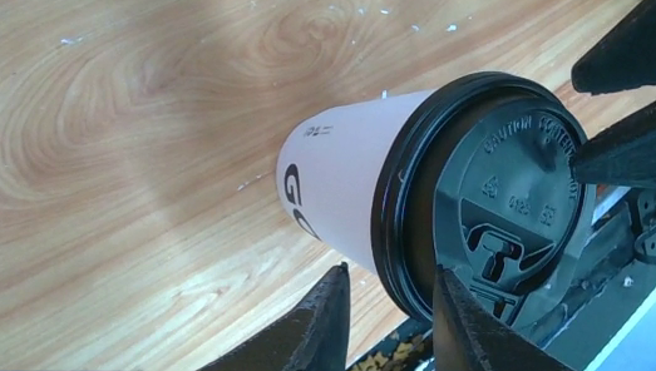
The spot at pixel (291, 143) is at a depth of 25.1 centimeters.
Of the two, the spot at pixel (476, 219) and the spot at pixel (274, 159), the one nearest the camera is the spot at pixel (476, 219).
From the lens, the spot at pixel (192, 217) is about 24.4 centimeters away.
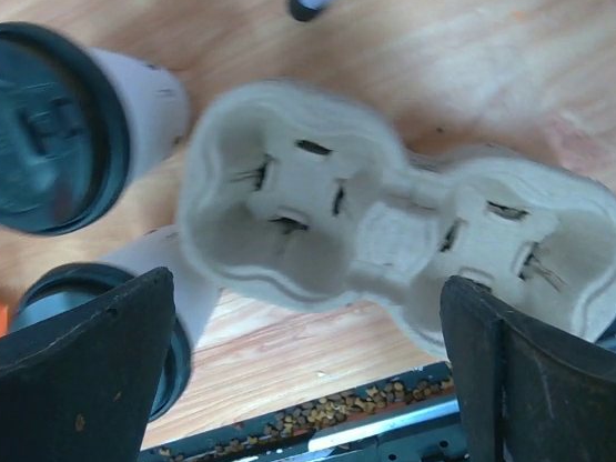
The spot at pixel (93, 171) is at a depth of 19.3 centimeters.
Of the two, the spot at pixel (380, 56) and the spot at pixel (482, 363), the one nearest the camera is the spot at pixel (482, 363).
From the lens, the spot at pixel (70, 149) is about 19.1 centimeters away.
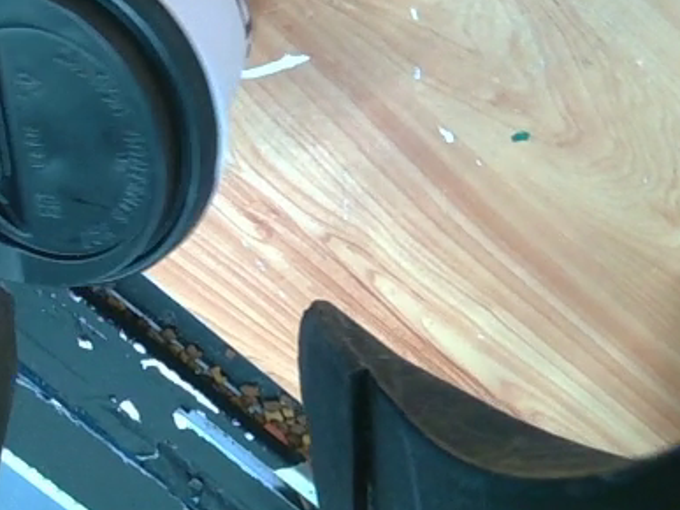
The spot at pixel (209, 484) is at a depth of 39.9 centimeters.
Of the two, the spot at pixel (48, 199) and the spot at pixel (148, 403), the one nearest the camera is the spot at pixel (48, 199).
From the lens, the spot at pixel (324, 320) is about 12.7 centimeters away.
